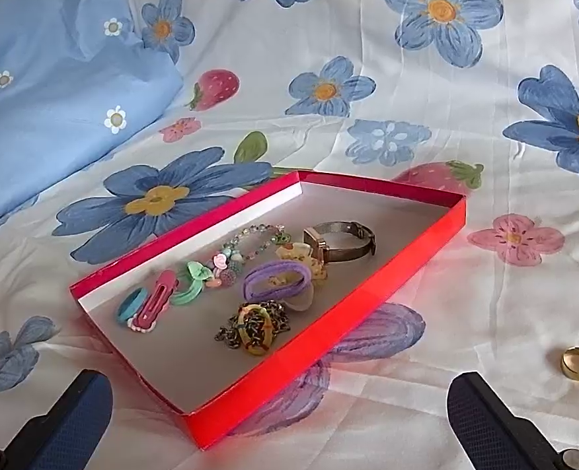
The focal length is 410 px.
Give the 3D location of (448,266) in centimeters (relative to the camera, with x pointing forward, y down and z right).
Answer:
(29.2, 2.3, 12.1)

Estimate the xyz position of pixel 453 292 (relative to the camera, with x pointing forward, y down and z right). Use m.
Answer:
(0.264, 0.039, 0.113)

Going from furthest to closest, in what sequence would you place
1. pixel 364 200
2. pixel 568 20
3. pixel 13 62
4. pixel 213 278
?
pixel 13 62 → pixel 568 20 → pixel 364 200 → pixel 213 278

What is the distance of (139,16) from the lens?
0.793 metres

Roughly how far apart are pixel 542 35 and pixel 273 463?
0.636 meters

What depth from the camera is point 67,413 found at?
77mm

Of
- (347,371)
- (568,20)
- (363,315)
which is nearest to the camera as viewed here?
(347,371)

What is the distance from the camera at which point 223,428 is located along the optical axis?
18.3 cm

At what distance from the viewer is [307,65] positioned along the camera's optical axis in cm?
65.1

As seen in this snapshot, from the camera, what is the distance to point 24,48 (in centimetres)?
67.3

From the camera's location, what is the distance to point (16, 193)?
1.817 feet

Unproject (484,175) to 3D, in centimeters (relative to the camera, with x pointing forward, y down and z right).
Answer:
(40.1, -6.5, 20.9)

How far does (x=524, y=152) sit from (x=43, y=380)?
53.2cm

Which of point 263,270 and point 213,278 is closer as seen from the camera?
point 263,270

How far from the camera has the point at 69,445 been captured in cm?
7.4

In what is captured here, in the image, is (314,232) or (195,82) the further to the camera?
(195,82)

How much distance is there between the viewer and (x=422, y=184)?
422 millimetres

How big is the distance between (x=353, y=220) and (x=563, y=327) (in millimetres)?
216

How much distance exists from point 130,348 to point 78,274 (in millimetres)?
143

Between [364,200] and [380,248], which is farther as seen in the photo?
[364,200]

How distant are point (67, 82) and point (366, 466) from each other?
0.807m

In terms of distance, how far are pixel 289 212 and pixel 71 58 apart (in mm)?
681

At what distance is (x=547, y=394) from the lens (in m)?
0.170
